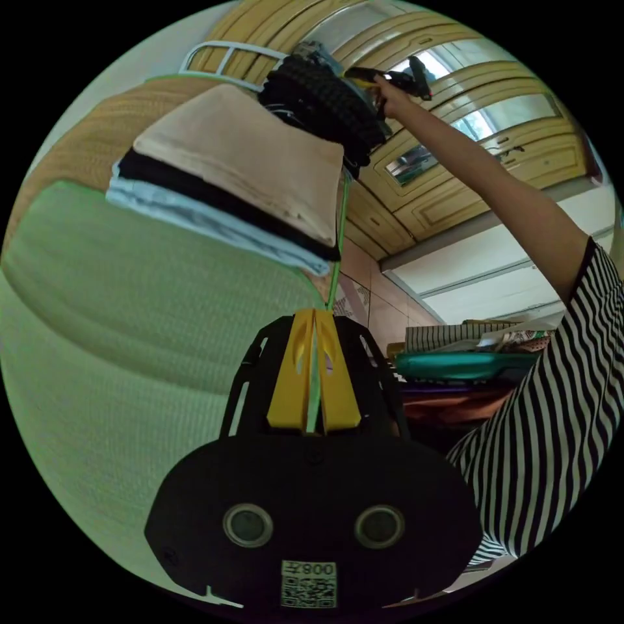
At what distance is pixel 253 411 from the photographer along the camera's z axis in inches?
2.50

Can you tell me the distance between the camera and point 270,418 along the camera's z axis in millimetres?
62

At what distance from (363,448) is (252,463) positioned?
35mm

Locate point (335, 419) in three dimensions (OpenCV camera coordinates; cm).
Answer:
(0.7, 3.8, 6.3)

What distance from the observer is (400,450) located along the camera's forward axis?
0.046m

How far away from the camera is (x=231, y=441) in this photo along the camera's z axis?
49 millimetres

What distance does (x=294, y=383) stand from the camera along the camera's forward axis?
0.247ft

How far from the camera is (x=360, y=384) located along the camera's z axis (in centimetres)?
7.5

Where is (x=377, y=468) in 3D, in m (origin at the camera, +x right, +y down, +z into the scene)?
(0.019, 0.046, 0.042)

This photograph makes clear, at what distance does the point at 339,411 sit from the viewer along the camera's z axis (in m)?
0.066

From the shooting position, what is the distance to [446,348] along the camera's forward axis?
693 millimetres

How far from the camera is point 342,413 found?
65 millimetres

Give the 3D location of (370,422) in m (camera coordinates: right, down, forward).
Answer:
(0.021, 0.040, 0.061)
